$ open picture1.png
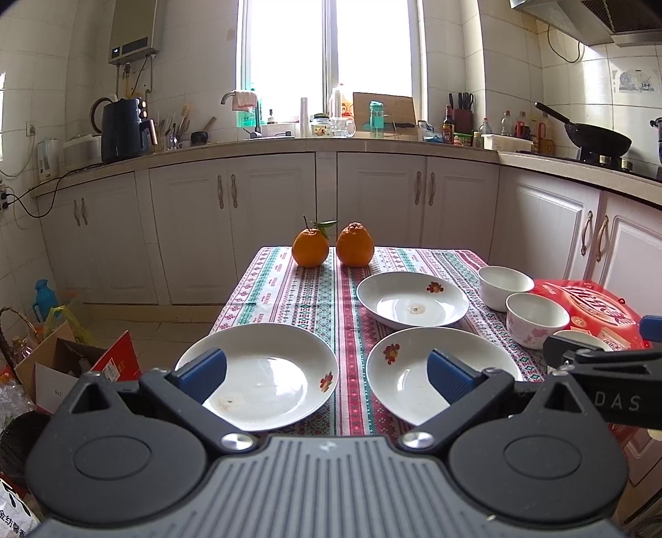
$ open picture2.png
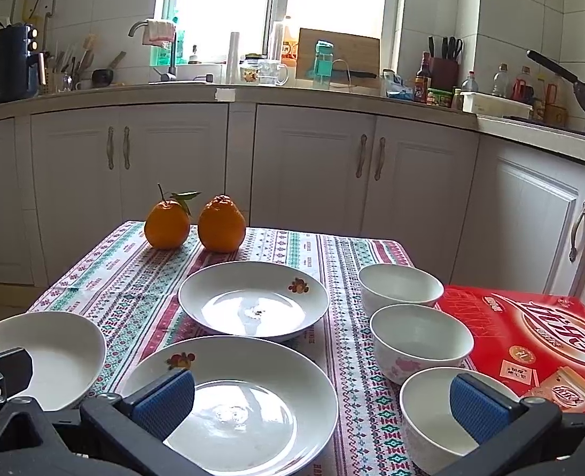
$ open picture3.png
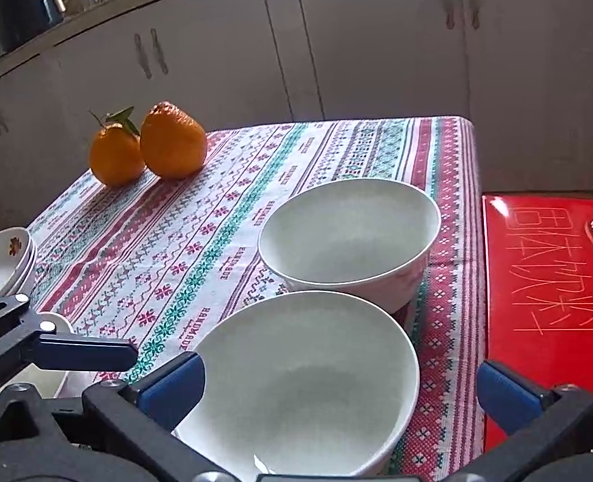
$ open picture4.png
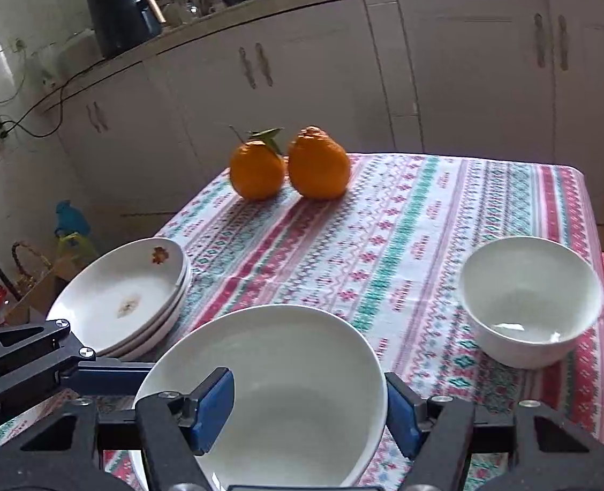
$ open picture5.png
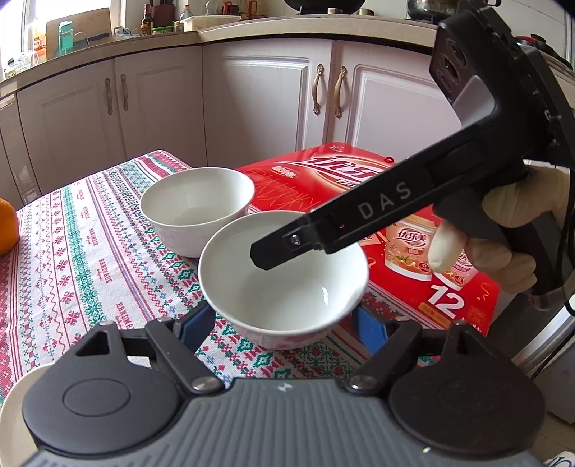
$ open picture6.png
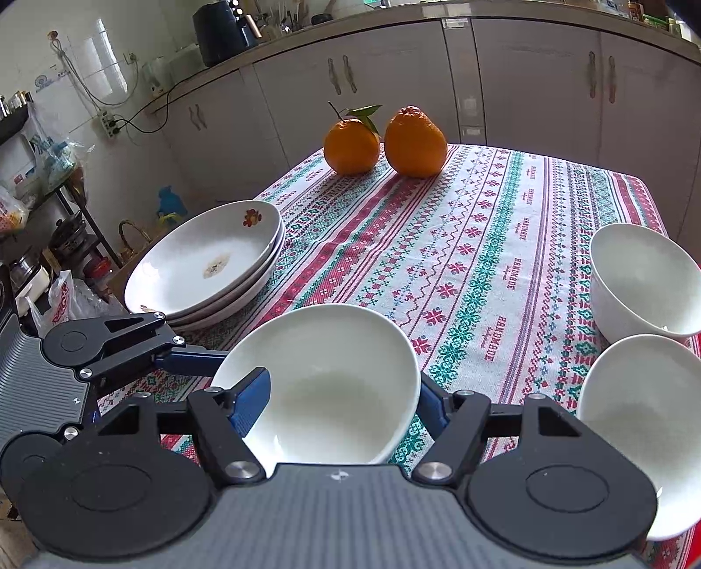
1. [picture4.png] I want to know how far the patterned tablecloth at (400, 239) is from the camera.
The z-distance from the camera to the patterned tablecloth at (400, 239) is 0.41 m.
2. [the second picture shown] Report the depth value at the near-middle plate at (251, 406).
The scene depth at the near-middle plate at (251, 406) is 0.33 m.
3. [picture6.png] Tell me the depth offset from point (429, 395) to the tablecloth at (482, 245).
The tablecloth at (482, 245) is more remote from the camera than point (429, 395) by 0.16 m.
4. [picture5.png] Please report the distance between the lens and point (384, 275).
The camera sees point (384, 275) at a depth of 0.26 m.
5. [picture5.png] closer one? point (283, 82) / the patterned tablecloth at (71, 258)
Between the patterned tablecloth at (71, 258) and point (283, 82), the nearer to the camera turns out to be the patterned tablecloth at (71, 258).
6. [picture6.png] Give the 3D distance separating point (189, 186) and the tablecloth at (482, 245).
From point (189, 186) to the tablecloth at (482, 245) it is 1.90 m.
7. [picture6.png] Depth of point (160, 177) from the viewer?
Seen from the camera, point (160, 177) lies at a depth of 1.56 m.
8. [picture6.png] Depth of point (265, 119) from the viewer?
In camera coordinates, point (265, 119) has a depth of 1.19 m.
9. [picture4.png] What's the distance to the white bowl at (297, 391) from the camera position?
The z-distance from the camera to the white bowl at (297, 391) is 0.16 m.
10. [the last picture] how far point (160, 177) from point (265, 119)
Going straight from point (160, 177) to point (265, 119) covers 0.81 m.
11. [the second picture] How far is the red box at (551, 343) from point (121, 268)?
Between the red box at (551, 343) and point (121, 268), the distance is 0.66 m.
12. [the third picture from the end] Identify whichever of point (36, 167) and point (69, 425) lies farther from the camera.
Between point (36, 167) and point (69, 425), the greater distance from the camera belongs to point (36, 167).
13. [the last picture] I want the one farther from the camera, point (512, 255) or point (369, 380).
Given point (512, 255) and point (369, 380), the farther one from the lens is point (512, 255).
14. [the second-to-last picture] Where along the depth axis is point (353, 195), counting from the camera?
The camera is separated from point (353, 195) by 0.09 m.
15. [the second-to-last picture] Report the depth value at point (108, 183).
Seen from the camera, point (108, 183) lies at a depth of 0.36 m.
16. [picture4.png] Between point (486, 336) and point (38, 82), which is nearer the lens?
Of point (38, 82) and point (486, 336), the one in front from the camera's view is point (486, 336).
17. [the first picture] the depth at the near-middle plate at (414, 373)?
Seen from the camera, the near-middle plate at (414, 373) lies at a depth of 0.35 m.
